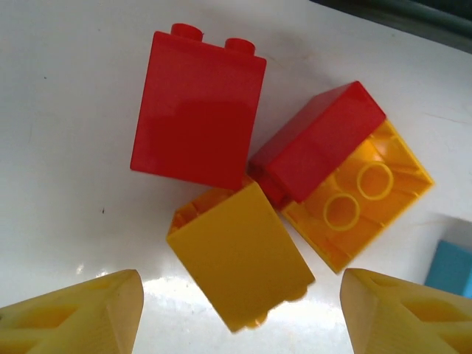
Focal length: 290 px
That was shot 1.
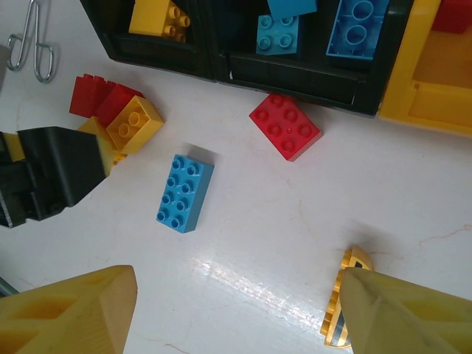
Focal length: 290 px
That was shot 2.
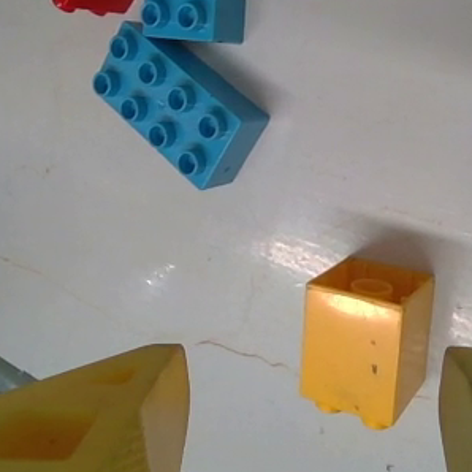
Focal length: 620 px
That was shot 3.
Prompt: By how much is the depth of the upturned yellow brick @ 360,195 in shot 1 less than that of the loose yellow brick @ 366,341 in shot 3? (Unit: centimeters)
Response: 8.1 cm

